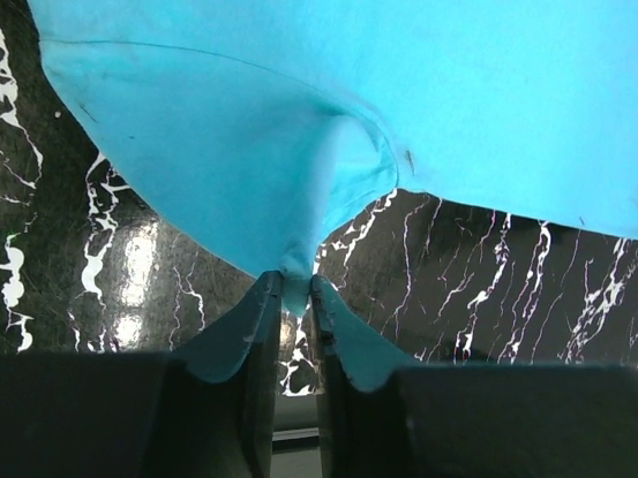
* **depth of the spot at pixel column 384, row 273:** 12.1 inches
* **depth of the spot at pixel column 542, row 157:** 13.6 inches
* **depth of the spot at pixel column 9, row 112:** 7.1 inches
